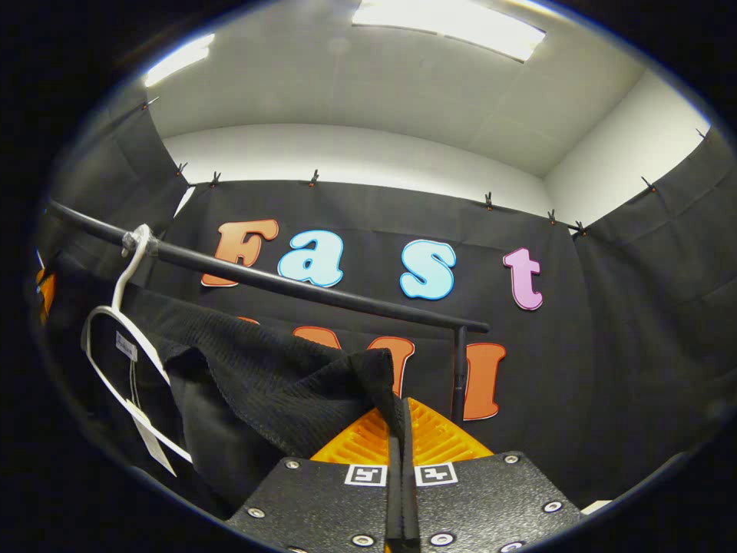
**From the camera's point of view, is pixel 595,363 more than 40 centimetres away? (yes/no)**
Yes.

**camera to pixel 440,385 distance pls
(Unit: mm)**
The depth is 669 millimetres.

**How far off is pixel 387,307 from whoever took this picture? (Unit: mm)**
About 277 millimetres.

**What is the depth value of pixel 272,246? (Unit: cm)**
Depth: 92.8 centimetres.

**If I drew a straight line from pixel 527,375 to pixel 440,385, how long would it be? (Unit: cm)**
~33.7 centimetres

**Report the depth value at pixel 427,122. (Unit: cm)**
Close to 179.3 centimetres.

